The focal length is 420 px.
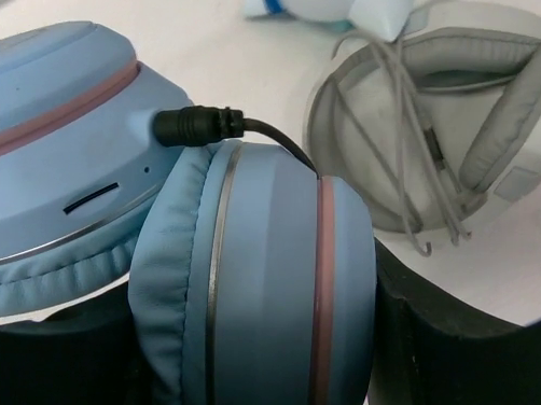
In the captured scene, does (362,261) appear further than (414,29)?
No

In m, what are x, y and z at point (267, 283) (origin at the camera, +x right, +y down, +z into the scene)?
(0.000, 0.016, 0.085)

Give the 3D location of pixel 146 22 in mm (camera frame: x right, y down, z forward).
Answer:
(-126, -183, 431)

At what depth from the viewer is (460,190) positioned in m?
0.307

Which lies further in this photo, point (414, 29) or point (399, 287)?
point (414, 29)

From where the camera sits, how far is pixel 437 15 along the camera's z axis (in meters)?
0.286

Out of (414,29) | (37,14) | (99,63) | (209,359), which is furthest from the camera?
(37,14)

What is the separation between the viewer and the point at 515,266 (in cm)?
32.5

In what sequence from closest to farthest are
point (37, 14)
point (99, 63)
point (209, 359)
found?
point (209, 359)
point (99, 63)
point (37, 14)

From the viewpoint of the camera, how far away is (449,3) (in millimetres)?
284

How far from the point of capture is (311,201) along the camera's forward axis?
0.100 m

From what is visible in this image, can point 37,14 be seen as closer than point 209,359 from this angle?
No

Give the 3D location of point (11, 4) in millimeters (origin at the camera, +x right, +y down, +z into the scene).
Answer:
(-278, -213, 466)

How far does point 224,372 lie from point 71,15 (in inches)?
18.74

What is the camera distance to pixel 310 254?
3.60 inches

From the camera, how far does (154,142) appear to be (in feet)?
0.332

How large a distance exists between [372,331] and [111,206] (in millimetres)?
64

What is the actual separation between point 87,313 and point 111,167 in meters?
0.032

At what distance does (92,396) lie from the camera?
0.065 metres

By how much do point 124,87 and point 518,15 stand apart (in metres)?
0.294

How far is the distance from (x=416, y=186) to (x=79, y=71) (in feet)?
0.979

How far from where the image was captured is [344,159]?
13.70 inches

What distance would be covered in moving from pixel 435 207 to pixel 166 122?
0.272 meters
